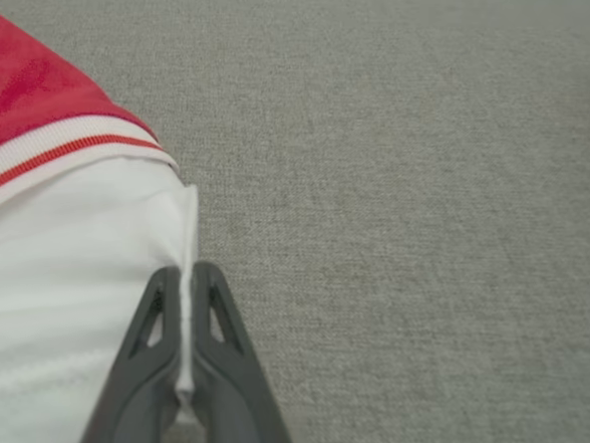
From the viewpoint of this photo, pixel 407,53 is 256 millimeters away.
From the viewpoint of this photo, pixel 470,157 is 197 millimeters away.
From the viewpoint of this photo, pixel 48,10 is 258 millimeters away.
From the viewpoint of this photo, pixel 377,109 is 211 millimeters away.
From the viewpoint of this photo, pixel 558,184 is 194 millimeters away.
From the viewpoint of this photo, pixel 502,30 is 294 millimeters away.
